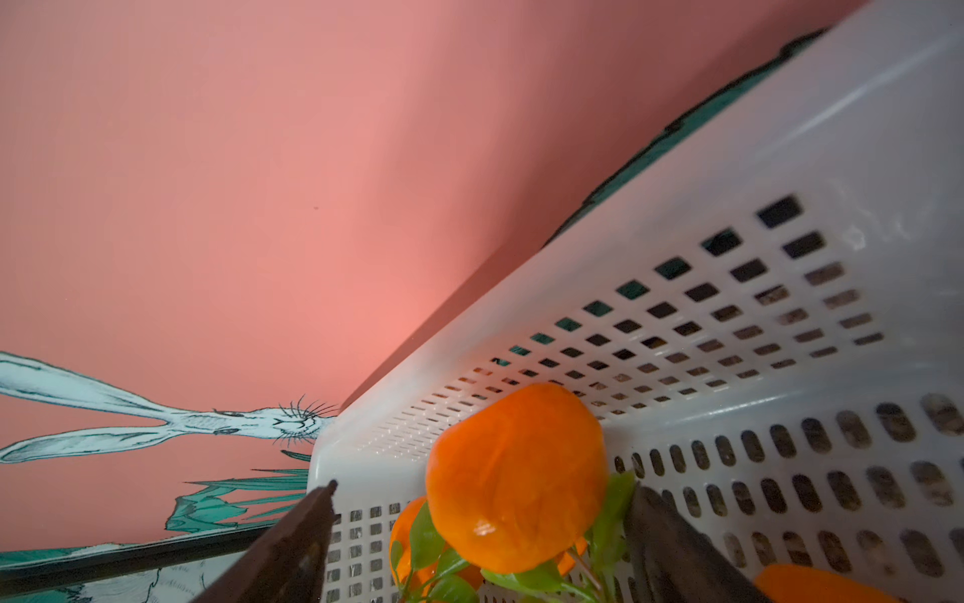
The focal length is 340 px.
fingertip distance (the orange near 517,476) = 2.2 cm
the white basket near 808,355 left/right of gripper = right
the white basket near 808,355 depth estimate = 10.5 cm
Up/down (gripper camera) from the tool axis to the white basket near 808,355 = up
